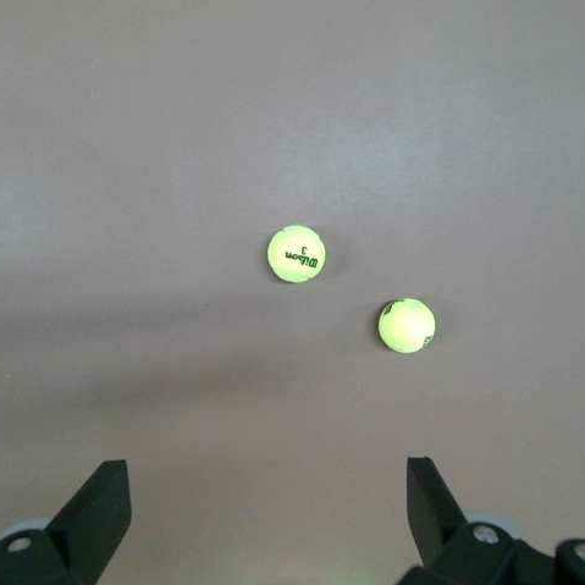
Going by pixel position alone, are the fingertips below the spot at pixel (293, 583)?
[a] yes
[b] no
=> [b] no
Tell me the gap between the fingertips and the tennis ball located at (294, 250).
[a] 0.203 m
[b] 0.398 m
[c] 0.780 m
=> [b] 0.398 m
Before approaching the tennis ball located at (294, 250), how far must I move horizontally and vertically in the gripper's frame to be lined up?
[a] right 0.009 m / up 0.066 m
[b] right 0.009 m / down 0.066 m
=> [a] right 0.009 m / up 0.066 m
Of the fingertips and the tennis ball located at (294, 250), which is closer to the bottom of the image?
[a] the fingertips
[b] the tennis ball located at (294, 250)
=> [a] the fingertips
